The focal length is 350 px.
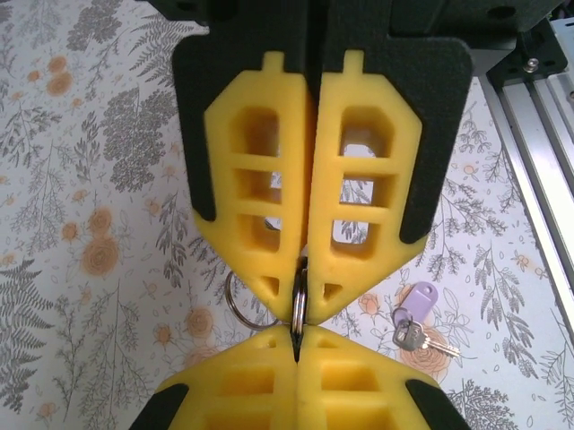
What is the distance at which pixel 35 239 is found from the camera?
0.407 metres

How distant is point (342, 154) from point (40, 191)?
48.0 cm

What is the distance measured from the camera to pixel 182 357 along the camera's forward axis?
327 millimetres

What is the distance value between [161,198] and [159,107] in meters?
0.130

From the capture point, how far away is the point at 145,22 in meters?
0.504

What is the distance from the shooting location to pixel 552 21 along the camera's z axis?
1.245 ft

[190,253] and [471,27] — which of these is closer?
[471,27]

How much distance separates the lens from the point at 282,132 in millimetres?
70

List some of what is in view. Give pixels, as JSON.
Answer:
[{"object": "edge-on keyring", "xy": [298, 315]}]

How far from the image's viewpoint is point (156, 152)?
0.417 meters

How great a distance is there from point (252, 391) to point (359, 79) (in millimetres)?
66

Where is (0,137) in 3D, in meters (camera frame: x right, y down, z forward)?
(-0.400, -0.108, 0.477)

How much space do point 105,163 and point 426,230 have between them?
17.37 inches

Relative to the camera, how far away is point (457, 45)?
5.8 centimetres

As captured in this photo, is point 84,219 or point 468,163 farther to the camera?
point 84,219

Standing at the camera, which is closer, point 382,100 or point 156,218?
point 382,100

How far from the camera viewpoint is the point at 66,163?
1.439 feet

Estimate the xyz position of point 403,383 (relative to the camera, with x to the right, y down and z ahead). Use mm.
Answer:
(21, 31, 63)
